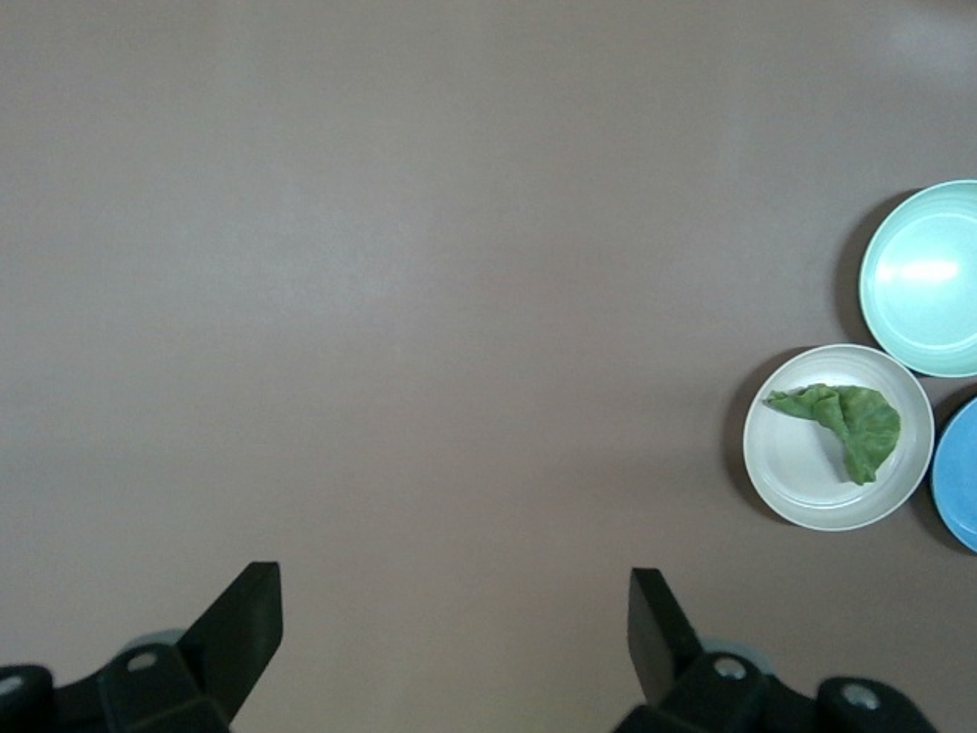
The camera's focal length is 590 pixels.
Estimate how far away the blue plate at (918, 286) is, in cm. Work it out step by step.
Real span ≈ 18.1 cm
Opposite edges: (918, 193), (918, 371)
Apparent span = 371 - 193 = 178 px
Depth = focal length · real span / apparent span = 590 · 18.1 / 178 = 60.0 cm
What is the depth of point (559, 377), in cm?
63.6
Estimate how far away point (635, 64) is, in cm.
60.3
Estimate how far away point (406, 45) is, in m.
0.604
